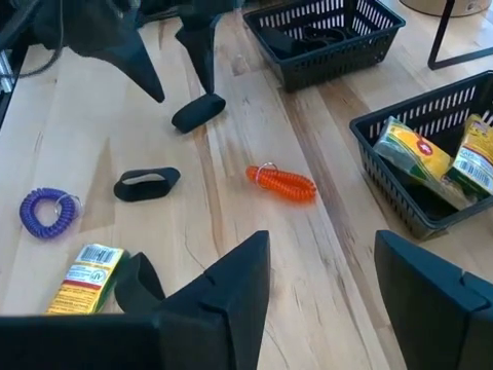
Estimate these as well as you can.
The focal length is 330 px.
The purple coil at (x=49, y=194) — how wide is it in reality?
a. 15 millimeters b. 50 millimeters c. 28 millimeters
b
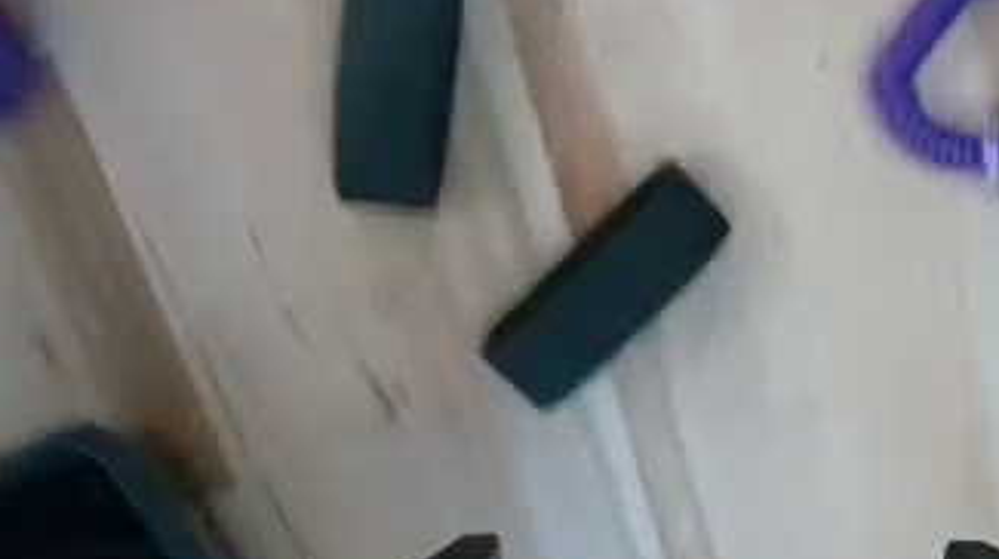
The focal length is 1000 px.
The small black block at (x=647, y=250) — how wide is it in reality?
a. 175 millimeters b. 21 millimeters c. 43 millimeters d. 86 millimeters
b
